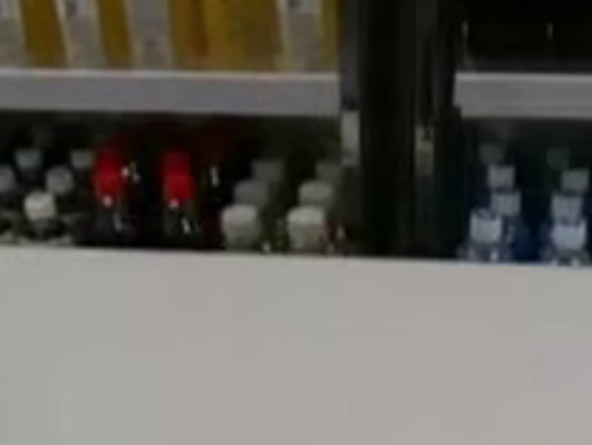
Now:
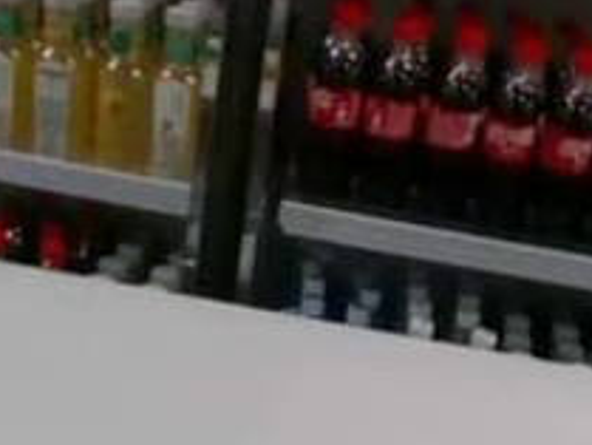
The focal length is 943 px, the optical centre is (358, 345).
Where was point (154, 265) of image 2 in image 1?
[301, 181]
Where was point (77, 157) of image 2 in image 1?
[188, 63]
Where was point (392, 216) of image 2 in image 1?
out of view
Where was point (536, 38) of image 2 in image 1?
out of view
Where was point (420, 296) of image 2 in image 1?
out of view
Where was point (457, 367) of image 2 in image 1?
out of view
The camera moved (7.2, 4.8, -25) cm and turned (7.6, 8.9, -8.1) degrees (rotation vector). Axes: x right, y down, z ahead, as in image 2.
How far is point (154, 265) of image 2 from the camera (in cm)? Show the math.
Same point in image 1: (301, 181)
Lens distortion: small
Without the rotation = (301, 181) rotated by (-7.6, -8.9, 8.1) degrees = (169, 289)
Disparity in y = 289 - 265 = 24 px
Pixels from centre = 289 - 345 = -56 px
Depth = (focal length × move down - pixels from centre × move ahead) / disparity = (943 × 4.8 - (-56) × (-25)) / 24 = (4526.4 - 1400) / 24 = 3126.4 / 24 = 130.3 cm
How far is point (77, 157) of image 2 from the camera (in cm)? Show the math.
Same point in image 1: (188, 63)
Lens distortion: small
Without the rotation = (188, 63) rotated by (-7.6, -8.9, 8.1) degrees = (73, 155)
Disparity in x = 73 - 77 = -4 px, too small to triangulate
Estimated depth ≈ 114.8 cm
